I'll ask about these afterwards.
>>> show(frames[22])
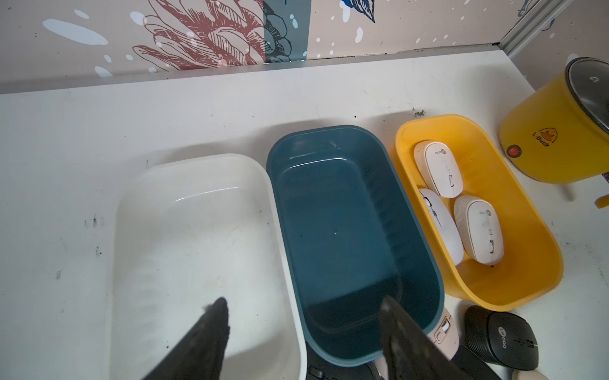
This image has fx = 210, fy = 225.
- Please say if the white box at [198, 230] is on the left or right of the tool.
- Left.
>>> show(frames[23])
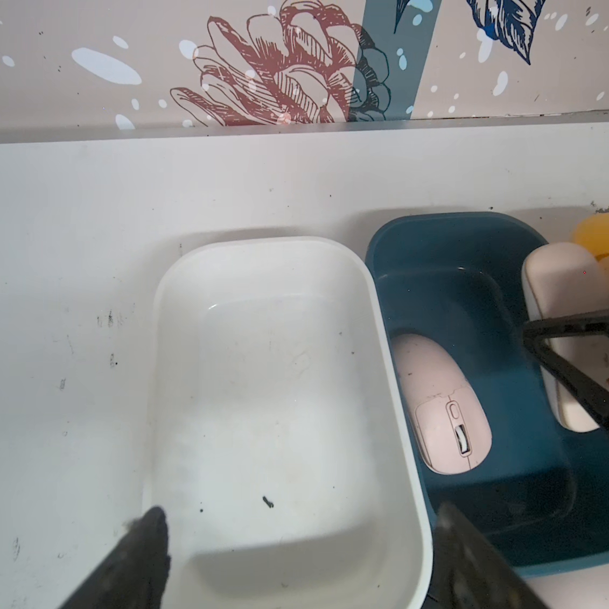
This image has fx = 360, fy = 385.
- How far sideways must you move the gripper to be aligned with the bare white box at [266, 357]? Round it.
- Left by 3 cm.
